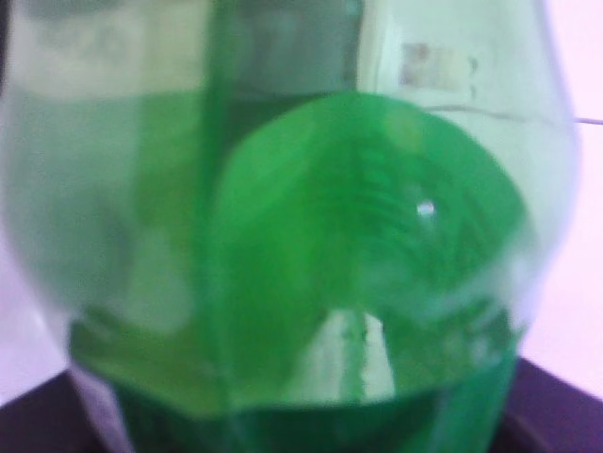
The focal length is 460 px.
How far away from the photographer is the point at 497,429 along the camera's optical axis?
0.191ft

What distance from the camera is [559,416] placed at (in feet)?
0.20

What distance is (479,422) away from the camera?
6.1 centimetres

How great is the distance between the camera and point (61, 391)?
0.232 ft

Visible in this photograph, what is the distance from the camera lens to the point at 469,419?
6.4 centimetres

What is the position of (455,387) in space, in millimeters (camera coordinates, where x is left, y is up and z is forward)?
(-24, -28, 73)

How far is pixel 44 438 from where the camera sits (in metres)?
0.06

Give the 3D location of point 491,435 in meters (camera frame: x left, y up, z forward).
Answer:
(-0.023, -0.028, 0.058)

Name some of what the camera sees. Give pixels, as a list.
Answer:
- bottle (311, 265)

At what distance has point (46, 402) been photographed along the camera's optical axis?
67mm

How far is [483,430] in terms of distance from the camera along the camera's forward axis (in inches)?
2.34
